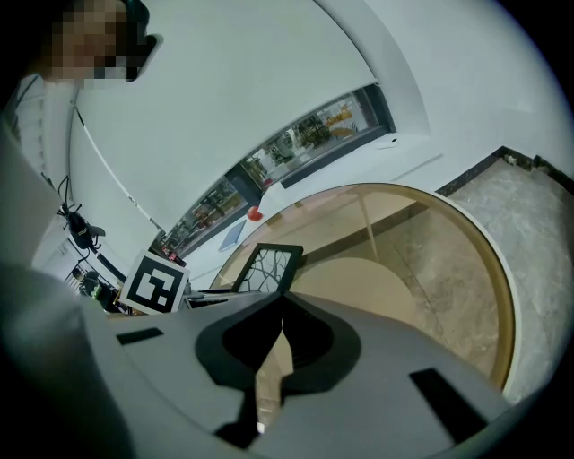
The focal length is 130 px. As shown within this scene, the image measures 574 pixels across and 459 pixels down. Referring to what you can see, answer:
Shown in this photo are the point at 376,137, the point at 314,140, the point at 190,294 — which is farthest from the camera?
the point at 314,140

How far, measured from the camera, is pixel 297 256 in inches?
9.35

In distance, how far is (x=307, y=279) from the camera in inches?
19.73

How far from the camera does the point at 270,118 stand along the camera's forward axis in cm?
49.9

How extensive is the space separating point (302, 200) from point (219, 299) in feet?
1.140

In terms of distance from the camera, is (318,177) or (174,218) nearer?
(318,177)

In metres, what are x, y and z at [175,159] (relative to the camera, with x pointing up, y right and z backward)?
(0.391, -0.619, -0.587)

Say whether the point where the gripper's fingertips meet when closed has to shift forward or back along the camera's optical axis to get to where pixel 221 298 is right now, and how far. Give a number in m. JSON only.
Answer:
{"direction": "forward", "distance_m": 0.055}

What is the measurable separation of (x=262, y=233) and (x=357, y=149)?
67.5cm

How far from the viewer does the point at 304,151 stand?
1017mm

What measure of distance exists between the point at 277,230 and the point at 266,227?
39 millimetres

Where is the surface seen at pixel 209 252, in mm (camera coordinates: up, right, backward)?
(-160, -517, -841)

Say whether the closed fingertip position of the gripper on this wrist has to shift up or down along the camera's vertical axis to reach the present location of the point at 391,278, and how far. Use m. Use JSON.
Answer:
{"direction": "down", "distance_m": 0.086}

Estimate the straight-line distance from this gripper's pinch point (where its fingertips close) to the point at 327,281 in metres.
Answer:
0.402

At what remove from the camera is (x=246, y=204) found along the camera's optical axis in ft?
2.872

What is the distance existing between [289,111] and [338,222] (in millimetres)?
515

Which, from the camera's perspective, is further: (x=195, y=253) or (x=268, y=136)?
(x=195, y=253)

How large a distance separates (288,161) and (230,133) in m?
0.602

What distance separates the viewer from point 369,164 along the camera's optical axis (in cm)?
47.0

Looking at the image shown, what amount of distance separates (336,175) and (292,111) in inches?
13.46

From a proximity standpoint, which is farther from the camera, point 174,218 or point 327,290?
point 174,218

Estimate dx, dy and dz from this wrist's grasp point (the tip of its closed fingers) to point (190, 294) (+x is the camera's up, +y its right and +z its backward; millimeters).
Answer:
(-31, -114, -35)

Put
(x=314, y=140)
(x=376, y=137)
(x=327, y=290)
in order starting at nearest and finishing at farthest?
(x=327, y=290) → (x=376, y=137) → (x=314, y=140)

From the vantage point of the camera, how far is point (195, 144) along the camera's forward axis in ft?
1.812

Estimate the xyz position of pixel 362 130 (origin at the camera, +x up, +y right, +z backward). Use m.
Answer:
(0.620, 0.484, -0.677)

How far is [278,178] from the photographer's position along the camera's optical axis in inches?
34.80

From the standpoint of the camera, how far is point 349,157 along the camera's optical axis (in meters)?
0.616
